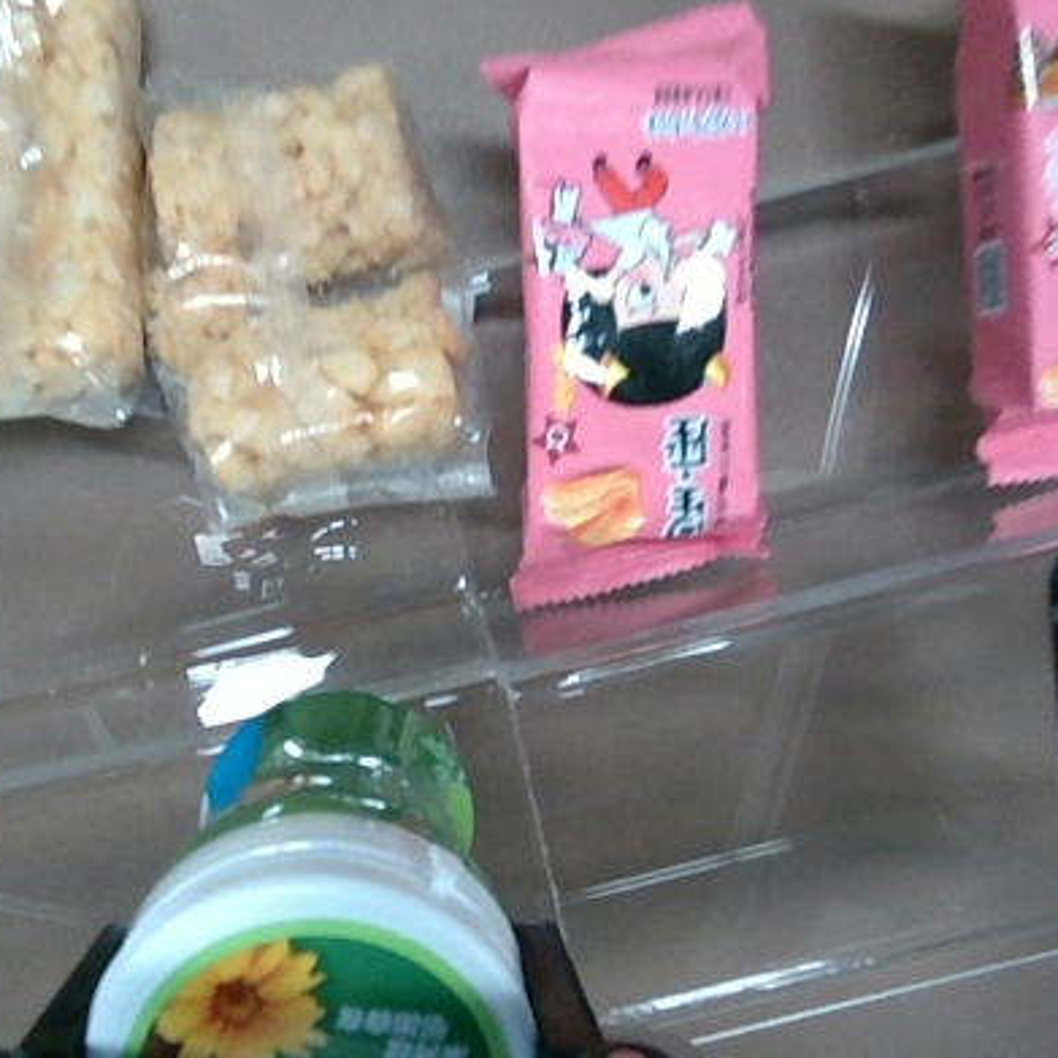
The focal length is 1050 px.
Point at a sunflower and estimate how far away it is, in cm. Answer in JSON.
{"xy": [244, 1010], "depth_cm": 11.7}
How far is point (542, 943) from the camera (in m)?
0.136
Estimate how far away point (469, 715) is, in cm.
29.1
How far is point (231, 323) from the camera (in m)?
0.233
